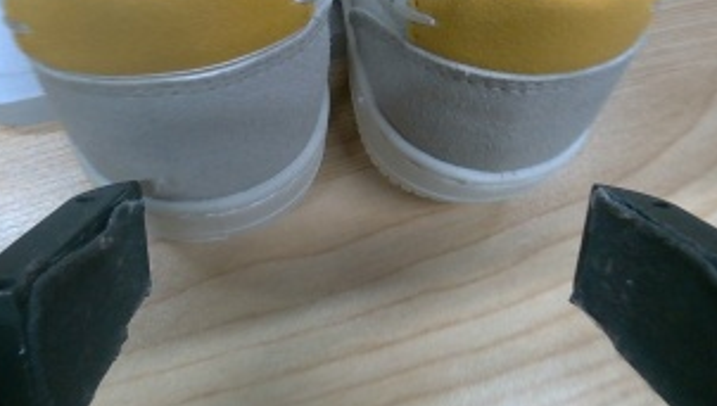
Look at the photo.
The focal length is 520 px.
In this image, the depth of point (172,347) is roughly 0.130 metres.
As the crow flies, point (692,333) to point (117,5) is 0.092 metres.
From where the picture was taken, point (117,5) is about 0.070 metres away.
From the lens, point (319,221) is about 0.146 metres away.
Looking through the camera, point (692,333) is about 0.074 metres away.
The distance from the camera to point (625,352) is 0.087 metres.
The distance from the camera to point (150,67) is 0.079 metres.
